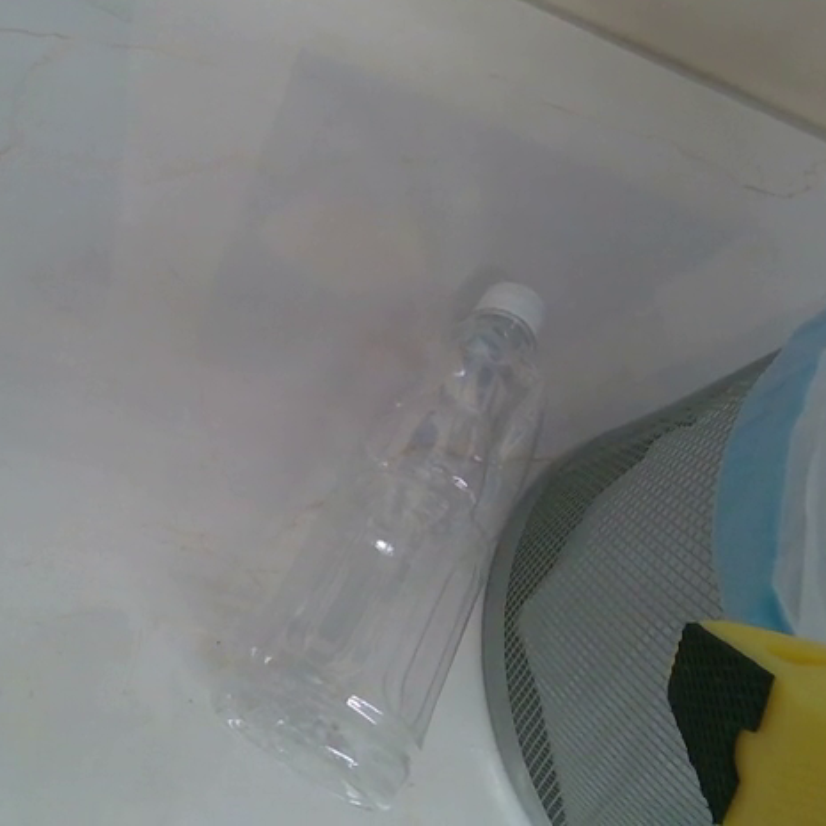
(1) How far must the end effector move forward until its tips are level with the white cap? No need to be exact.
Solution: 22 centimetres
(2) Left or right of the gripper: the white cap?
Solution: right
